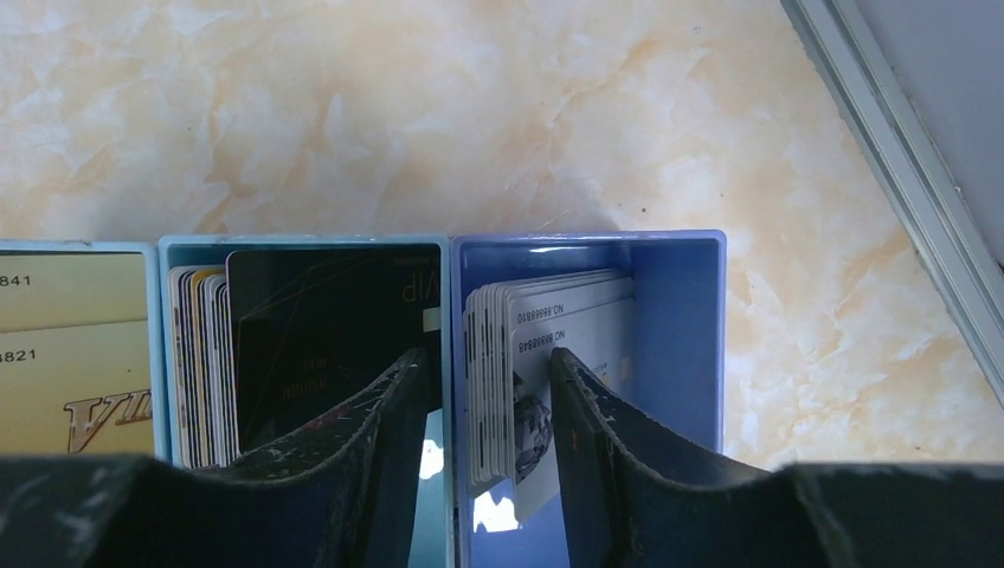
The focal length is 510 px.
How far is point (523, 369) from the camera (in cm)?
14.2
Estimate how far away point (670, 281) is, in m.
0.173
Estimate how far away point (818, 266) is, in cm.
21.4
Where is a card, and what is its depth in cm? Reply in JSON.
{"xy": [64, 290], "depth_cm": 14.6}
